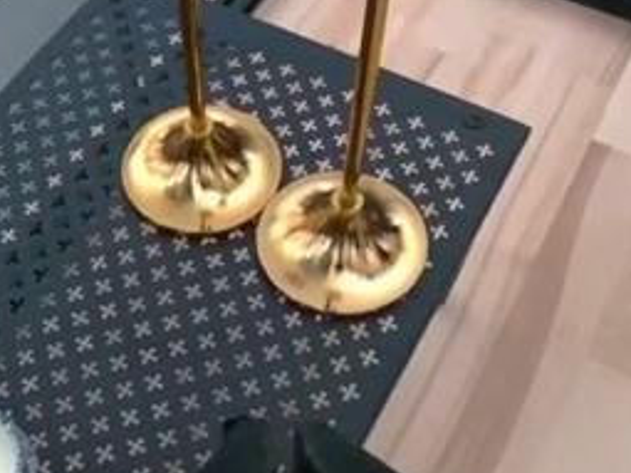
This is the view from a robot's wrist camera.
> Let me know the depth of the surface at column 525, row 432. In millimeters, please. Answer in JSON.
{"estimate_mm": 436}
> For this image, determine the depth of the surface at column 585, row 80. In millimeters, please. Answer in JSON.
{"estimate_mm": 586}
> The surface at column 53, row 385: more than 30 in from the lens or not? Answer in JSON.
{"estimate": false}
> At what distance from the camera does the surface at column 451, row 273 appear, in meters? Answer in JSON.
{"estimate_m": 0.327}
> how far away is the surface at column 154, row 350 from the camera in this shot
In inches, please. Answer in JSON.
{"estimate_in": 11.7}
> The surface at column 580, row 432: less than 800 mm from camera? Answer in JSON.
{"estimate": true}
